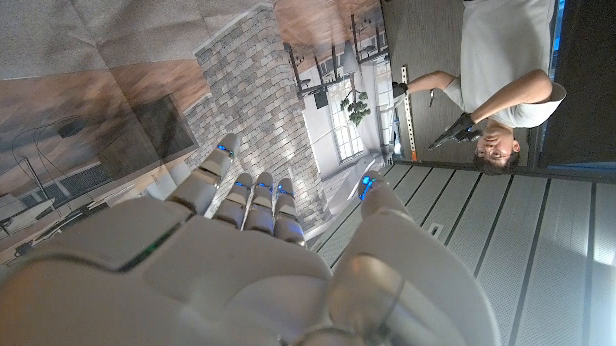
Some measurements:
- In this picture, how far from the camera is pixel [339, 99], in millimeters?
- Close to 895 millimeters.
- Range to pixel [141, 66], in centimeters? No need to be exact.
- It's 45 centimeters away.
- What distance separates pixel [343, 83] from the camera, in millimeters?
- The camera is 896 millimeters from pixel [343, 83].
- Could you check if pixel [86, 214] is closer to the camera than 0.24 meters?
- no
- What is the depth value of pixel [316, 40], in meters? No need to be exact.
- 0.77 meters from the camera.
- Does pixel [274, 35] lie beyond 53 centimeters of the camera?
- yes
